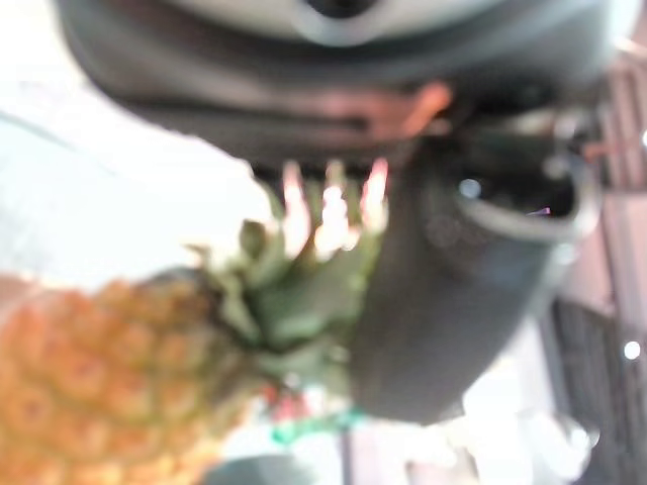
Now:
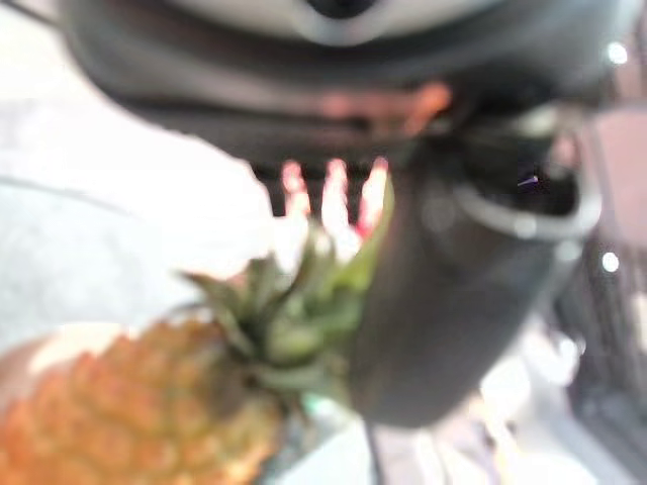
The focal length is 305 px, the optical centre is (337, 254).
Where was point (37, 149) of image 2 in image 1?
[74, 133]
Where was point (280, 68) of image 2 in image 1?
on the gripper
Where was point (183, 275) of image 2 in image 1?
moved
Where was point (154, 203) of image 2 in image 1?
[173, 206]
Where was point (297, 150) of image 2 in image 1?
on the gripper
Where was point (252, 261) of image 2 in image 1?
moved
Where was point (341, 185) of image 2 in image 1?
hidden
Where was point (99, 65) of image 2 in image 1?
on the gripper
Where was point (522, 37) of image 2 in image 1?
on the gripper
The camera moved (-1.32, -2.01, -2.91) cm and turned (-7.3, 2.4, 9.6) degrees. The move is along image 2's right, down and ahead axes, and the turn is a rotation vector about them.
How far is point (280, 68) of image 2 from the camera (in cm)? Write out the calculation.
In image 1: it moves with the camera, so can't triangulate
Depth ~ 4.8 cm
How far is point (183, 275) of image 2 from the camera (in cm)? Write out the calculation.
In image 1: it moved, so can't triangulate
Depth ~ 14.6 cm
